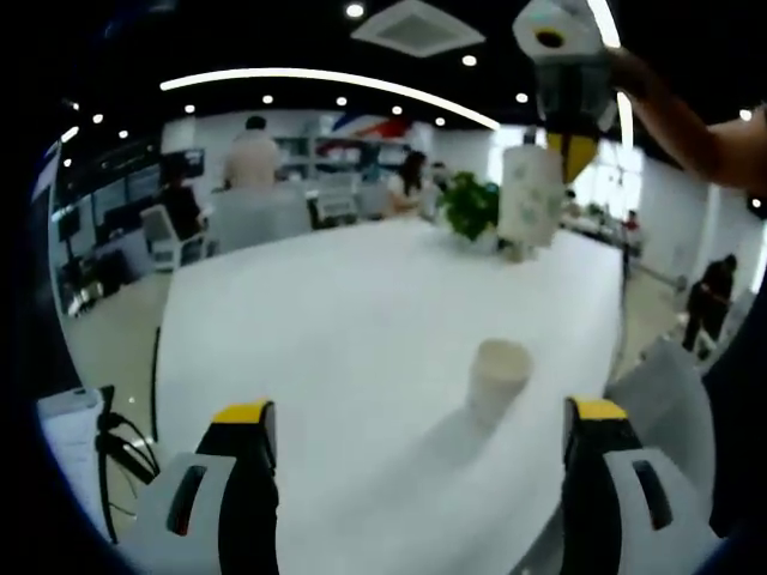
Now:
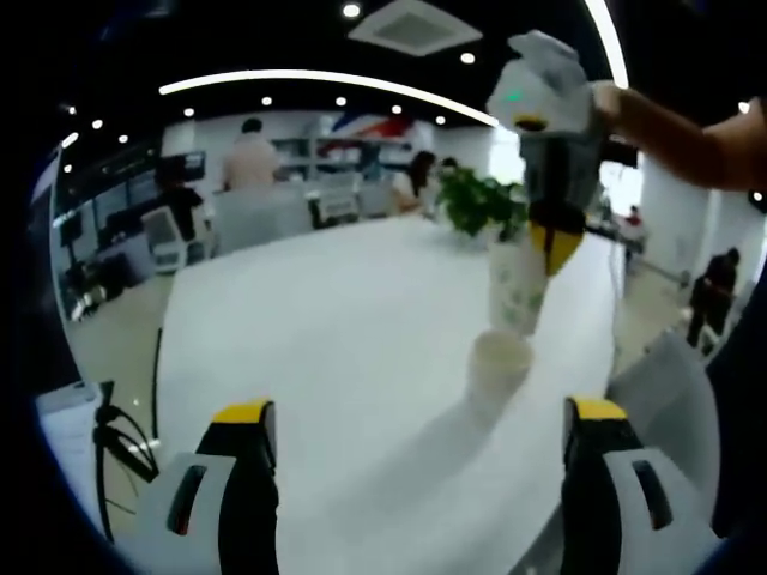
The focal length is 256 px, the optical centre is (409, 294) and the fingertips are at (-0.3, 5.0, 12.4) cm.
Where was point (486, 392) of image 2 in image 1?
[487, 399]
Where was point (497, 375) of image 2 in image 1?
[499, 382]
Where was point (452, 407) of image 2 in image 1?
[453, 413]
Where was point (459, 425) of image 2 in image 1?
[460, 431]
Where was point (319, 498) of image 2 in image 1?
[320, 500]
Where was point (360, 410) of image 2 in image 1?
[361, 413]
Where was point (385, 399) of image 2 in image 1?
[386, 404]
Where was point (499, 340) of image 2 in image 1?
[500, 348]
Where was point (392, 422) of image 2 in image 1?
[394, 426]
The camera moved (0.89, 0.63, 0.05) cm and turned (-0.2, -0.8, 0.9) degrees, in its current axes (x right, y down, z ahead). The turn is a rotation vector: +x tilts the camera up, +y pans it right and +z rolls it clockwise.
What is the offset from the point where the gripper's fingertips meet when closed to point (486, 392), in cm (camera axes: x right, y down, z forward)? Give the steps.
In image 1: (487, 399)
Lens distortion: small
Corrected for the turn = (487, 399) rotated by (0.2, 0.8, -0.9) degrees = (492, 397)
Disparity in x = 492 - 486 = 6 px, too small to triangulate
Depth ≈ 26.0 cm
Right of the camera ≈ 8.5 cm
Down from the camera ≈ 10.9 cm
Offset = (right, down, depth) - fingertips = (8.5, 10.9, 26.0) - (-0.3, 5.0, 12.4) = (8.8, 5.9, 13.6) cm
Would closing now pinch that exact spot? no
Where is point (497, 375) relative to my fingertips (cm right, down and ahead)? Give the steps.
In image 1: (499, 382)
Lens distortion: small
Corrected for the turn = (499, 382) rotated by (0.2, 0.8, -0.9) degrees = (504, 380)
Disparity in x = 504 - 497 = 7 px, too small to triangulate
Depth ≈ 24.0 cm
Right of the camera ≈ 9.0 cm
Down from the camera ≈ 8.3 cm
Offset = (right, down, depth) - fingertips = (9.0, 8.3, 24.0) - (-0.3, 5.0, 12.4) = (9.3, 3.3, 11.6) cm
Would closing now pinch that exact spot? no
